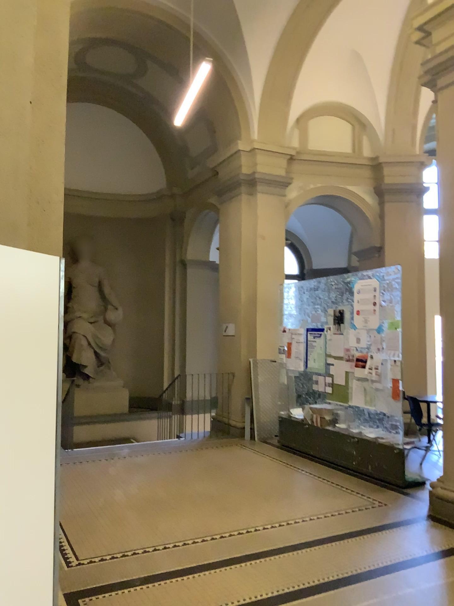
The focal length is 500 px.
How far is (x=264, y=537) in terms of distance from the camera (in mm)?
4059

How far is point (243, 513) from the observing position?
15.0ft

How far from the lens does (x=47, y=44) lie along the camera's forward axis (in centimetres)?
265

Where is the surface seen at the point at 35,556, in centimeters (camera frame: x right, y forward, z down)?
(-73, 193, 99)

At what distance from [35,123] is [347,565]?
11.4ft

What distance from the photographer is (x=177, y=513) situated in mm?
4527

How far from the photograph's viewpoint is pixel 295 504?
489 cm

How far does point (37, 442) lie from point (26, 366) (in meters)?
0.30

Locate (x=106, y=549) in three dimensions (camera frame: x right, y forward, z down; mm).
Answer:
(-885, 3734, 1869)

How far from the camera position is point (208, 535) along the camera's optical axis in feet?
13.4

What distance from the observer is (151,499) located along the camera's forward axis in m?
4.91

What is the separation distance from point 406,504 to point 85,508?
3.01 m

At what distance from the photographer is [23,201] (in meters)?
2.43

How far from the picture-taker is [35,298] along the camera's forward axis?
6.43 feet

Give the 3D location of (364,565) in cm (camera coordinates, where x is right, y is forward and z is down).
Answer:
(98, 357, 190)
